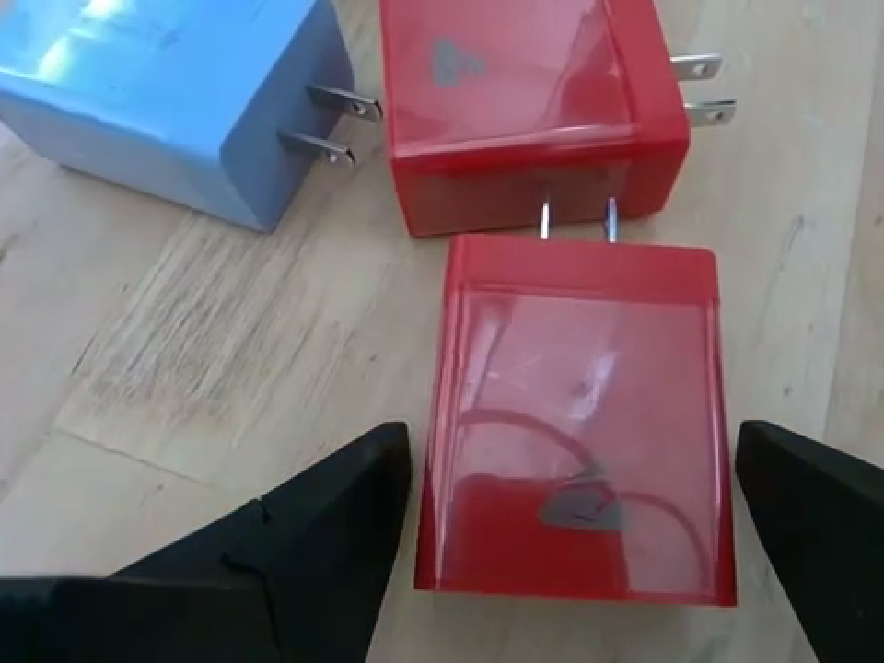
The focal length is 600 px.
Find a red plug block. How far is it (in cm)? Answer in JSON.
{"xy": [579, 433], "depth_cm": 8.8}
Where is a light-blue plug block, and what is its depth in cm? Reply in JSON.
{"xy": [155, 93], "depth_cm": 10.2}
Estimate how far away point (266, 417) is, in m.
0.104
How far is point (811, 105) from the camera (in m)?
0.133
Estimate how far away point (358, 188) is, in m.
0.121
